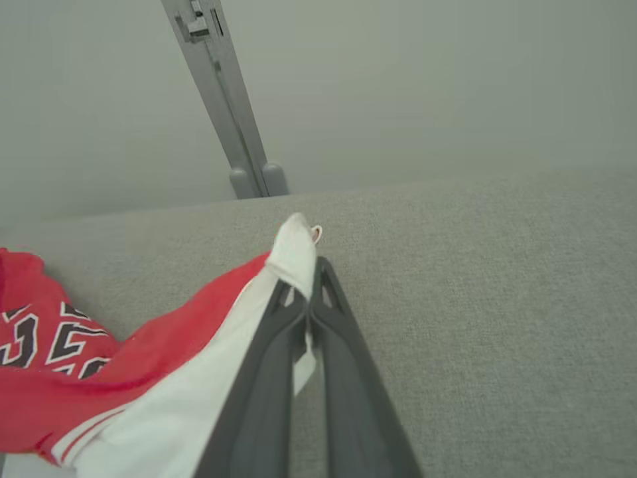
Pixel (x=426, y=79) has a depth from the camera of 20 inches.
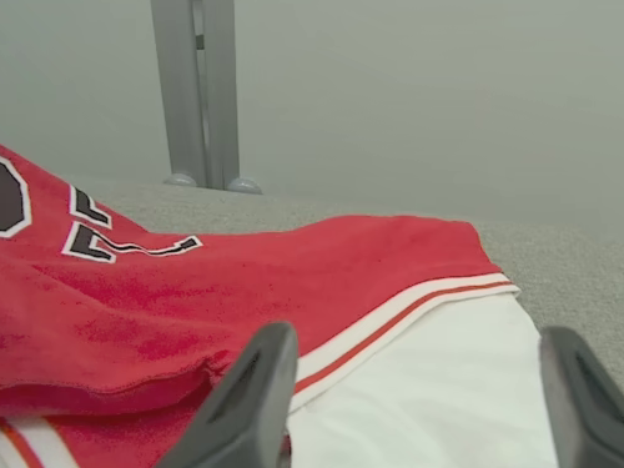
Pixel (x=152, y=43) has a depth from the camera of 26 inches.
